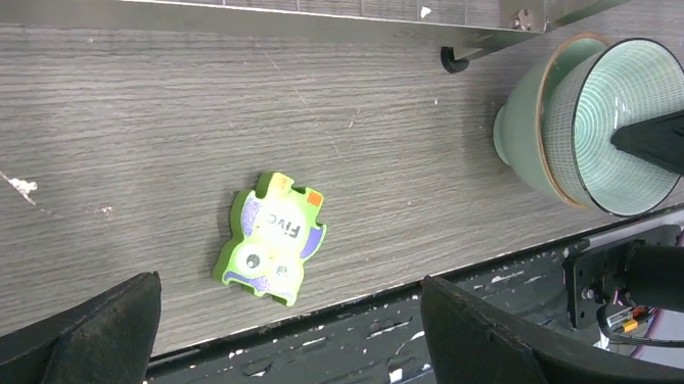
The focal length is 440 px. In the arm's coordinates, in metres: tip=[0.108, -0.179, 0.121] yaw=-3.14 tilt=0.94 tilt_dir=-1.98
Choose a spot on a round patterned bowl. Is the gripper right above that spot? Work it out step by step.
Round patterned bowl: pixel (626, 87)
Where the gripper would land: (195, 259)
Offset right in the picture ~ 0.279 m
Offset up in the picture ~ 0.114 m
Picture right, in the arm's axes = (cos(yaw), sin(yaw)) = (cos(-3.14), sin(-3.14)) = (-1.000, -0.002)
Picture up, in the arm's axes = (-sin(yaw), cos(yaw)) = (0.002, -1.000)
Move = offset right * picture right + offset up * picture up = 0.279 * (-1.000, -0.002) + 0.114 * (0.002, -1.000) = (-0.279, -0.115) m
New position = tip + move = (0.108, -0.179) + (-0.279, -0.115) = (-0.171, -0.294) m
Distance to move = sqrt((-0.279)**2 + (-0.115)**2) = 0.302 m
Lined up (within 0.02 m)? 0.302 >= 0.02, so no
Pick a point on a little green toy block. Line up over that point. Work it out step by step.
Little green toy block: pixel (279, 233)
Where the gripper would land: (195, 259)
Offset right in the picture ~ 0.043 m
Offset up in the picture ~ 0.015 m
Picture right, in the arm's axes = (cos(yaw), sin(yaw)) = (cos(-3.14), sin(-3.14)) = (-1.000, -0.002)
Picture up, in the arm's axes = (-sin(yaw), cos(yaw)) = (0.002, -1.000)
Move = offset right * picture right + offset up * picture up = 0.043 * (-1.000, -0.002) + 0.015 * (0.002, -1.000) = (-0.043, -0.015) m
New position = tip + move = (0.108, -0.179) + (-0.043, -0.015) = (0.065, -0.194) m
Distance to move = sqrt((-0.043)**2 + (-0.015)**2) = 0.046 m
Lined up before the move (within 0.02 m)? 0.046 >= 0.02, so no
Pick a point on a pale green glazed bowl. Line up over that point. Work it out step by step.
Pale green glazed bowl: pixel (517, 140)
Where the gripper would land: (195, 259)
Offset right in the picture ~ 0.218 m
Offset up in the picture ~ 0.078 m
Picture right, in the arm's axes = (cos(yaw), sin(yaw)) = (cos(-3.14), sin(-3.14)) = (-1.000, -0.002)
Picture up, in the arm's axes = (-sin(yaw), cos(yaw)) = (0.002, -1.000)
Move = offset right * picture right + offset up * picture up = 0.218 * (-1.000, -0.002) + 0.078 * (0.002, -1.000) = (-0.218, -0.078) m
New position = tip + move = (0.108, -0.179) + (-0.218, -0.078) = (-0.110, -0.257) m
Distance to move = sqrt((-0.218)**2 + (-0.078)**2) = 0.232 m
Lined up before the move (within 0.02 m)? 0.232 >= 0.02, so no
